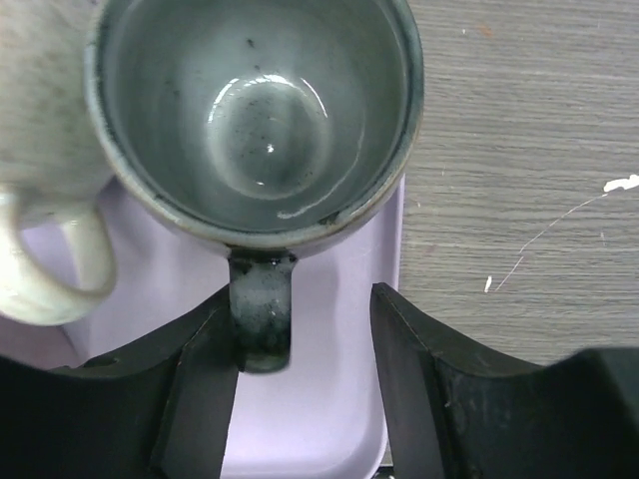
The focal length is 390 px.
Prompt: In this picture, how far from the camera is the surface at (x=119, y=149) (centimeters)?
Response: about 8.6 cm

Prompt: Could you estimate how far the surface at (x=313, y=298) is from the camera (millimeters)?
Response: about 185 mm

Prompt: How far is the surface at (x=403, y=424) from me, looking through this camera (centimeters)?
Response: about 9.2 cm

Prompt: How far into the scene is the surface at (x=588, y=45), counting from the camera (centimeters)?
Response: about 19.0 cm

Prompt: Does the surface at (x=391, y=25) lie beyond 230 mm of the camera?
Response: no

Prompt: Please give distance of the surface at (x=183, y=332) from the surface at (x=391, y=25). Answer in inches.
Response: about 3.6 in

